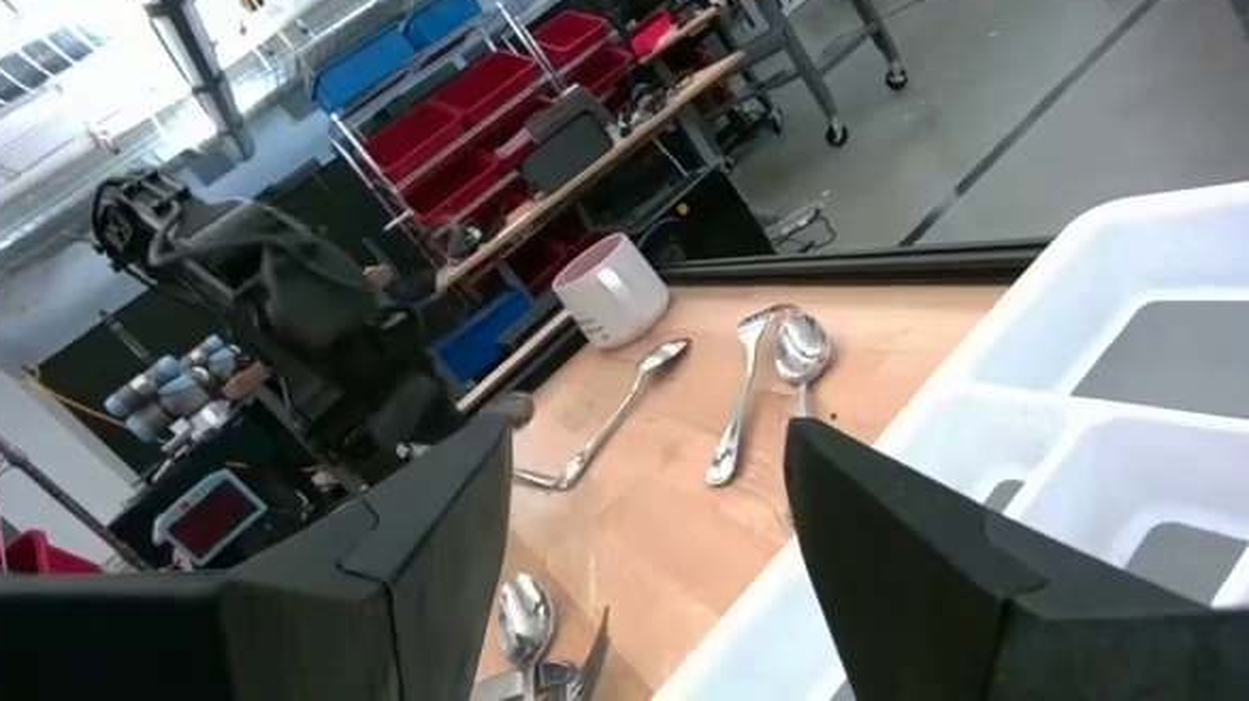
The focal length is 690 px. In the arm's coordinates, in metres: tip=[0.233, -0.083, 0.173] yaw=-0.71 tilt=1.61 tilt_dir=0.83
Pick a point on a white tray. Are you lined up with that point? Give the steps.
White tray: at (1126, 467)
Where the gripper would land if lowered straight down: below the image
Offset right in the image ≈ 0.094 m
Offset up in the image ≈ 0.111 m
Image right, in the arm's axes = (cos(yaw), sin(yaw)) = (cos(-0.71), sin(-0.71)) = (0.758, -0.652)
Image up, in the arm's axes = (-sin(yaw), cos(yaw)) = (0.652, 0.758)
Move = offset right × image right + offset up × image up = 0.094 × (0.758, -0.652) + 0.111 × (0.652, 0.758) = (0.144, 0.023) m
New position = tip + move = (0.233, -0.083) + (0.144, 0.023) = (0.377, -0.060) m
Distance to move = √(0.144² + 0.023²) = 0.146 m
Lined up (within 0.02 m)? 0.146 ≥ 0.02, so no
